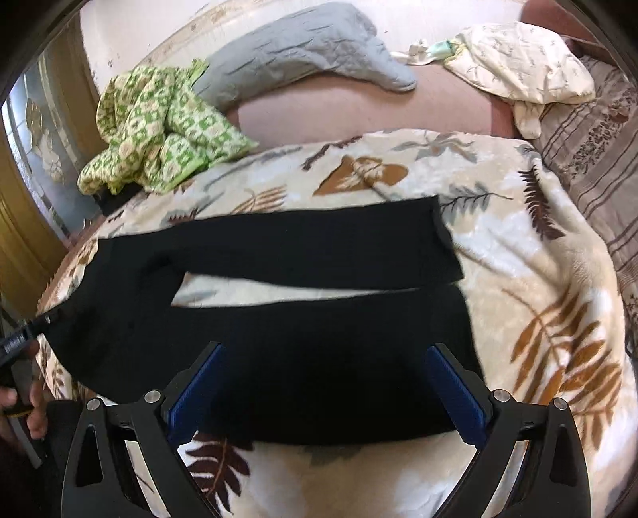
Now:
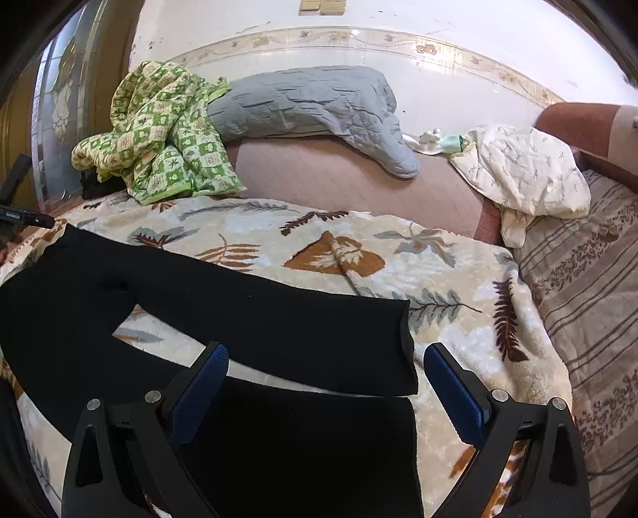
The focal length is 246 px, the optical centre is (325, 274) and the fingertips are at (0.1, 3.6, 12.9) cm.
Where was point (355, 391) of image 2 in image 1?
[405, 286]
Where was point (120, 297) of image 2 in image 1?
[166, 274]
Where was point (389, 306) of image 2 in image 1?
[419, 204]
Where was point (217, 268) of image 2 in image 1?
[251, 217]
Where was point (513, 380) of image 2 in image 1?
[555, 258]
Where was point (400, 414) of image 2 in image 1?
[451, 302]
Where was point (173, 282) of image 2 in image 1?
[214, 240]
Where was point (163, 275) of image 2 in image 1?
[203, 238]
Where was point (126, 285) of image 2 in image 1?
[168, 261]
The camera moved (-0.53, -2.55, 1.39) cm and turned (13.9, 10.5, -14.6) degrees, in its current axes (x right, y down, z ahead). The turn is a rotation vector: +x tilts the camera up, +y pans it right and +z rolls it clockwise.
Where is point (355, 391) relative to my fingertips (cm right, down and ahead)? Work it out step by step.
In image 1: (405, 286)
Lens distortion: too large to triangulate
Depth ≈ 17.9 cm
Right of the camera ≈ 2.4 cm
Down from the camera ≈ 9.3 cm
From the fingertips = (right, down, depth) - fingertips = (2.4, 9.3, 17.9) - (0.1, 3.6, 12.9) = (2.3, 5.7, 5.0) cm
Between the fingers? no
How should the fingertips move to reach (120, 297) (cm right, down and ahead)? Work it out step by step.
In image 1: (166, 274)
Lens distortion: too large to triangulate
Depth ≈ 20.7 cm
Right of the camera ≈ -23.3 cm
Down from the camera ≈ 2.5 cm
From the fingertips = (right, down, depth) - fingertips = (-23.3, 2.5, 20.7) - (0.1, 3.6, 12.9) = (-23.4, -1.1, 7.8) cm
Between the fingers? no
